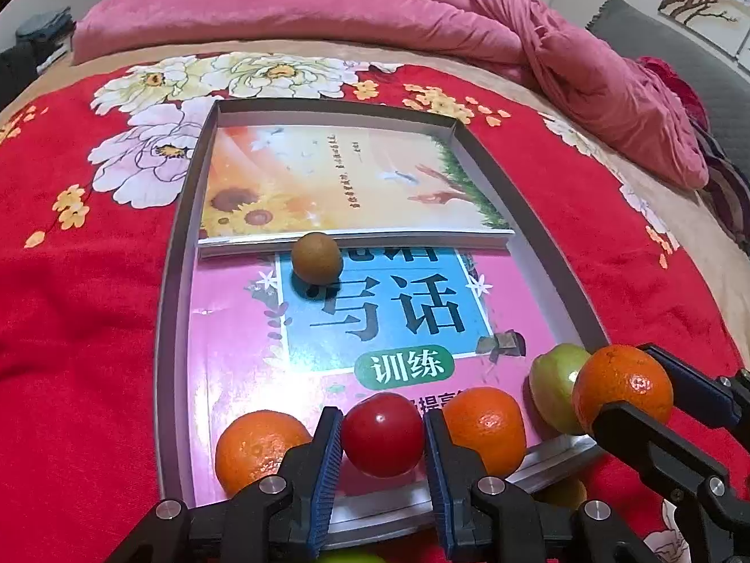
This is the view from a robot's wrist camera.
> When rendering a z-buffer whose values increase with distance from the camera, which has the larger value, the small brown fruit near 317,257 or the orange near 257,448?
the small brown fruit
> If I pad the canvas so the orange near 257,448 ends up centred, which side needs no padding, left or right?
right
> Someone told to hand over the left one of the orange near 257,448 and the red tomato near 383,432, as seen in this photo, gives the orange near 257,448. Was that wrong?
no
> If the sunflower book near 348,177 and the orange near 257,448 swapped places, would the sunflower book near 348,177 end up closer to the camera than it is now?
yes
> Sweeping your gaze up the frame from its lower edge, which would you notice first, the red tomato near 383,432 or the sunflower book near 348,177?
the red tomato
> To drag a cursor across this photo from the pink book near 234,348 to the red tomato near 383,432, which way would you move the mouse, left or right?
right
